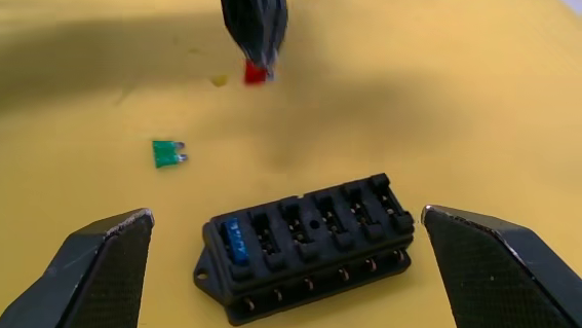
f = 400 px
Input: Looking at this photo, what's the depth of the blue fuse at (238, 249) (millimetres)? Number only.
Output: 178
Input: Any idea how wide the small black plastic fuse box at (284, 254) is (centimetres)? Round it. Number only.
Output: 5
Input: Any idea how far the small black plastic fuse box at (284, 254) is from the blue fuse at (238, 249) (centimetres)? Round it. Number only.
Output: 2
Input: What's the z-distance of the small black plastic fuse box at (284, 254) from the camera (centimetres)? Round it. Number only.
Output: 18
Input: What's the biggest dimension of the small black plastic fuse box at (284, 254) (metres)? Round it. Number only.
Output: 0.11
